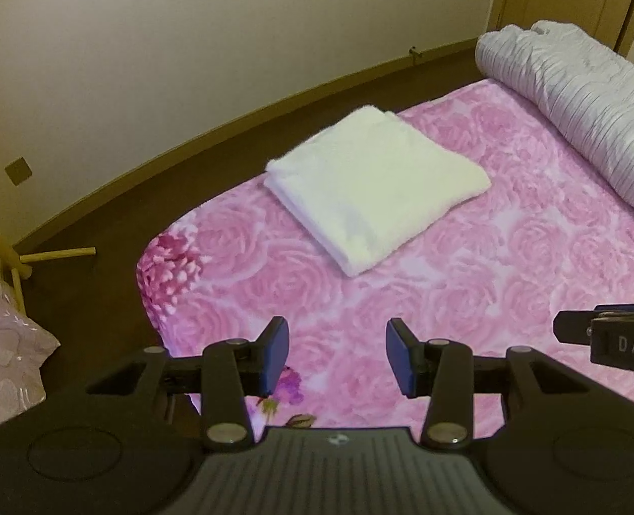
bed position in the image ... (521, 266)
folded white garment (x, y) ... (376, 188)
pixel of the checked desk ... checked desk not visible
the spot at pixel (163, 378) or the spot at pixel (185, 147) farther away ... the spot at pixel (185, 147)
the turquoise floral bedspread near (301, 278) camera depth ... no turquoise floral bedspread visible
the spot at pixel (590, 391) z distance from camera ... 63 mm
